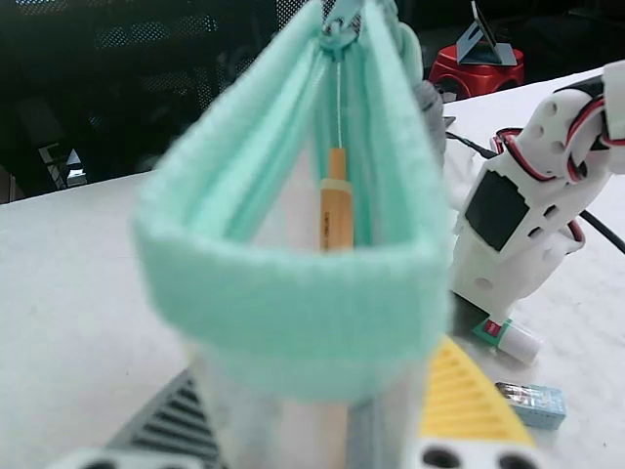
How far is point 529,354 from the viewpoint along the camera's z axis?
31.3 cm

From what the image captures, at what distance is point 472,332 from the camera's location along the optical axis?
1.105 ft

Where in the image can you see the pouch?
(294, 304)

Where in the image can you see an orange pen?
[334,200]

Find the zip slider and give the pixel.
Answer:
[337, 23]

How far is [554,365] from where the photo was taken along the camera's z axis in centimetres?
31.1

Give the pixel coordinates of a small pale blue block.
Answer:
(532,403)

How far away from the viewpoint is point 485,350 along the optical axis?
1.073 ft

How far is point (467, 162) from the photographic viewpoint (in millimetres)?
511
